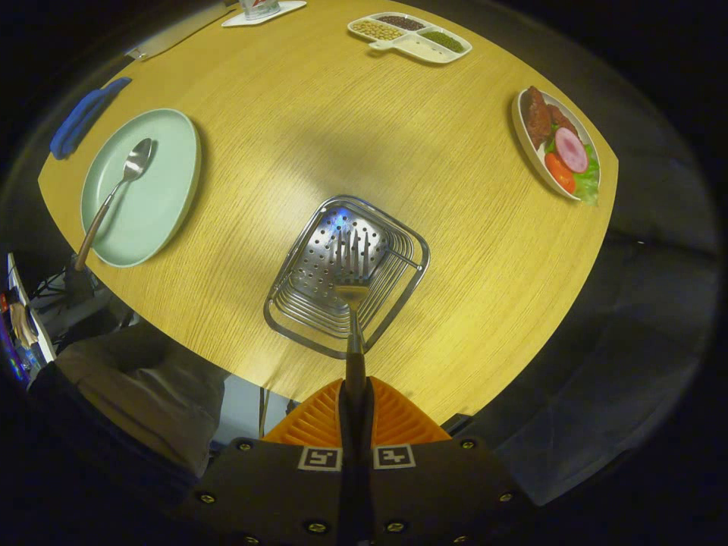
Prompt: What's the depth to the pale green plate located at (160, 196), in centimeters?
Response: 19.6 cm

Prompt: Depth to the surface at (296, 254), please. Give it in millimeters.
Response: 235 mm

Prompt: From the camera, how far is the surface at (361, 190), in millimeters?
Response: 232 mm

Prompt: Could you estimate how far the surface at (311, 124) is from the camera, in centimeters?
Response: 20.7 cm

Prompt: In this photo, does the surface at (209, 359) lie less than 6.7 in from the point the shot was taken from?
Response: No

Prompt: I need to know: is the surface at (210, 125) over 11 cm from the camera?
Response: Yes

